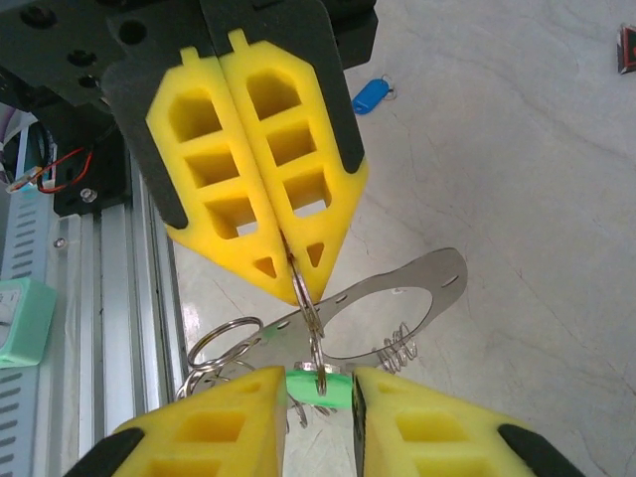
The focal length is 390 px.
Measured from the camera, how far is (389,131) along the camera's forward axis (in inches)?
14.56

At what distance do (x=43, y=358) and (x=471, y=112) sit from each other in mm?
422

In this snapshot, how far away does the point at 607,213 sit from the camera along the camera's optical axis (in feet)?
1.007

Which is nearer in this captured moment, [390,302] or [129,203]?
[390,302]

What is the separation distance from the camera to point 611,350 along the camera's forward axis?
0.259 meters

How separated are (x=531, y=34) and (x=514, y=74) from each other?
2.65 inches

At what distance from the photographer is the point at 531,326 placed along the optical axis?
0.890 feet

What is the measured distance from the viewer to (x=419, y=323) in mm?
280

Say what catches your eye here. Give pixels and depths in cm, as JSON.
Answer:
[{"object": "table", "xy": [497, 149], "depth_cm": 34.8}]

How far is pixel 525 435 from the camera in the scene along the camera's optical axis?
61 mm

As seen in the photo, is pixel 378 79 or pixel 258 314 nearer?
pixel 258 314

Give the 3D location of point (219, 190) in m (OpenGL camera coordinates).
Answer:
(-0.022, 0.012, -0.092)

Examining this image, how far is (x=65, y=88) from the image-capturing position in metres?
0.106

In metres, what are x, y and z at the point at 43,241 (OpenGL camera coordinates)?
(-0.241, -0.002, -0.345)

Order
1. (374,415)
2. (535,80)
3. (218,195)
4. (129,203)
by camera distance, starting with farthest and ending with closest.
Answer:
(535,80), (129,203), (218,195), (374,415)

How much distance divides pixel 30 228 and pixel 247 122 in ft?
1.182

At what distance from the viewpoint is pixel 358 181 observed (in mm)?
96
